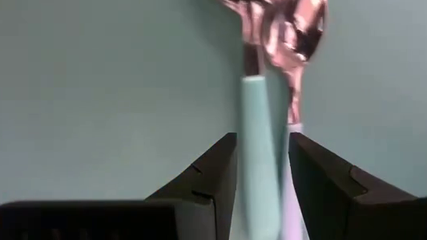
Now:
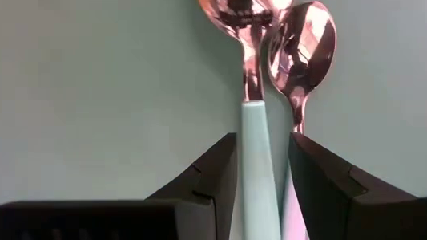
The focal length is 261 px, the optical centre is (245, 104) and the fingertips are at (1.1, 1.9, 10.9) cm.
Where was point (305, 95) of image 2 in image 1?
[300, 68]
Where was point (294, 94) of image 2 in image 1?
[290, 68]
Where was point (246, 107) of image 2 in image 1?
[246, 82]
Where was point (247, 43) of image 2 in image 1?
[246, 17]
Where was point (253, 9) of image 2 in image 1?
out of view
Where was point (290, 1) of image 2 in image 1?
out of view
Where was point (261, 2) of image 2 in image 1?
out of view
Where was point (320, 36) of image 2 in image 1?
[314, 11]
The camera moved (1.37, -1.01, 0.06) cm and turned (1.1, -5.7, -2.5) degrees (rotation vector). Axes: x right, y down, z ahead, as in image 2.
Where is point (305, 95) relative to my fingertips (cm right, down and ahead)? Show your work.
Same point in image 1: (300, 68)
Lens distortion: small
With the camera's turn undone = (300, 68) rotated by (-1.1, 5.7, 2.5) degrees = (329, 75)
Parallax in x = 329 - 305 = 24 px
Pixels from centre = 329 - 245 = 84 px
Depth = (focal length · move right - pixels from centre · move ahead) / parallax = (261 · 1.37 - 84 · 0.06) / 24 = (357.57 - 5.04) / 24 = 352.53 / 24 = 14.7 cm
Right of the camera = (x - centre x) · depth / focal length = (305 - 245) · 14.7 / 261 = 3.4 cm
Down from the camera = (y - centre y) · depth / focal length = (95 - 104) · 14.7 / 261 = -0.5 cm
Offset = (right, down, depth) - fingertips = (3.4, -0.5, 14.7) - (1.1, 1.9, 10.9) = (2.3, -2.4, 3.8) cm
Between the fingers? no
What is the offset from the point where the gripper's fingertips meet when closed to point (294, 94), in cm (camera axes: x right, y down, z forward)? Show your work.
Same point in image 1: (290, 68)
Lens distortion: small
With the camera's turn undone = (290, 68) rotated by (-1.1, 5.7, 2.5) degrees = (319, 75)
Parallax in x = 319 - 294 = 25 px
Pixels from centre = 319 - 245 = 74 px
Depth = (focal length · move right - pixels from centre · move ahead) / parallax = (261 · 1.37 - 74 · 0.06) / 25 = (357.57 - 4.44) / 25 = 353.13 / 25 = 14.1 cm
Right of the camera = (x - centre x) · depth / focal length = (294 - 245) · 14.1 / 261 = 2.6 cm
Down from the camera = (y - centre y) · depth / focal length = (94 - 104) · 14.1 / 261 = -0.5 cm
Offset = (right, down, depth) - fingertips = (2.6, -0.5, 14.1) - (1.1, 1.9, 10.9) = (1.5, -2.4, 3.2) cm
Between the fingers? no
